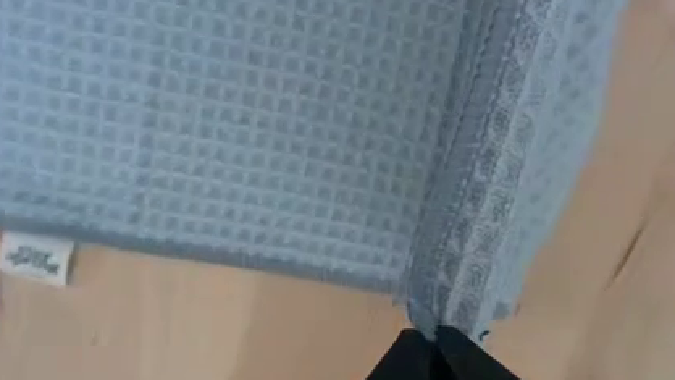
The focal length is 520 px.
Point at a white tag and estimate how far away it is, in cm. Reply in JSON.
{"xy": [34, 256], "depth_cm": 19.3}
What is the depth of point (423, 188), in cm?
20.3
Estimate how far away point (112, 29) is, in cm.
17.7
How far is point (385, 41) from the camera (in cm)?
18.8
